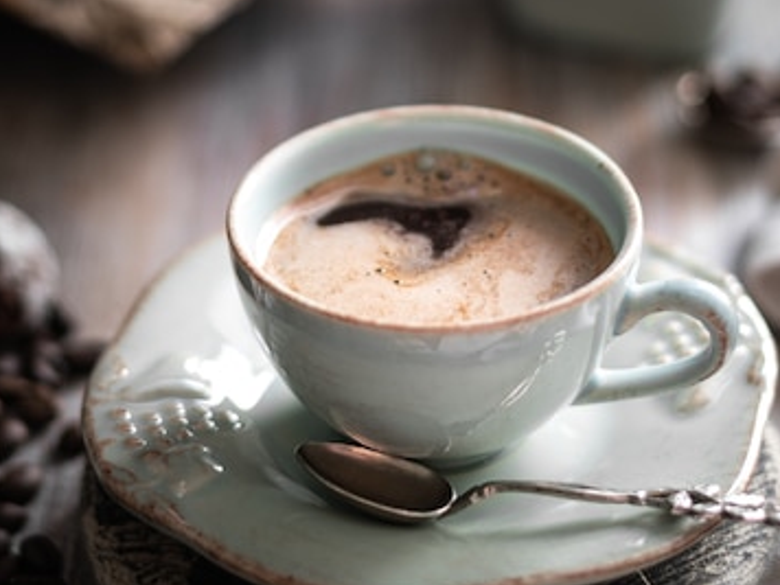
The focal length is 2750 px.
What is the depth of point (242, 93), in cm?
84.0
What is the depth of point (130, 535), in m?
0.613
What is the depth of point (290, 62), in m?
0.857
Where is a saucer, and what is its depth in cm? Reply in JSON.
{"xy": [301, 544], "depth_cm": 58.5}
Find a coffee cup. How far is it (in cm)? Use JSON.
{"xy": [454, 277], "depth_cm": 60.9}
